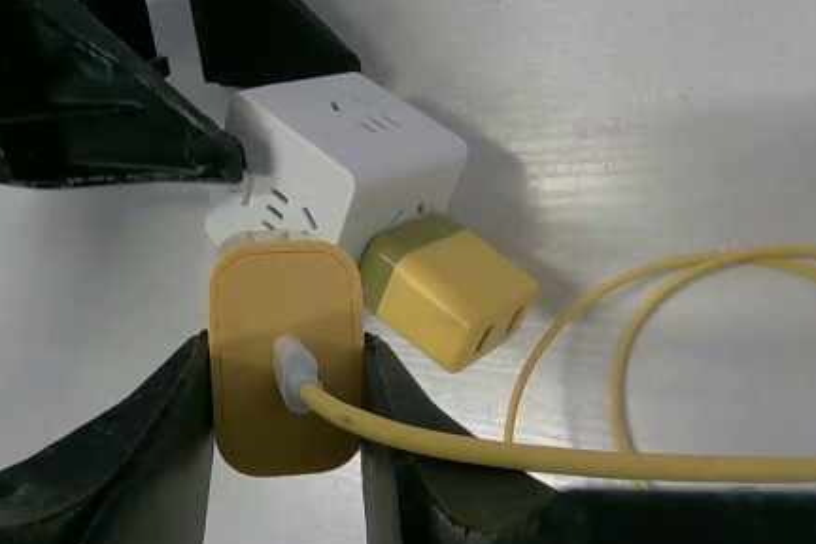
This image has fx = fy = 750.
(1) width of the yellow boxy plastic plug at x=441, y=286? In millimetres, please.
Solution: 52 millimetres
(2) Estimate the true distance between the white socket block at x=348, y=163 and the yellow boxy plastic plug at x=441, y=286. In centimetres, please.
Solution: 4.6 centimetres
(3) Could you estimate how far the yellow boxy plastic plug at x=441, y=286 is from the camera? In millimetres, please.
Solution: 223 millimetres
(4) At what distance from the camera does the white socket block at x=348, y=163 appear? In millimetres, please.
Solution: 220 millimetres
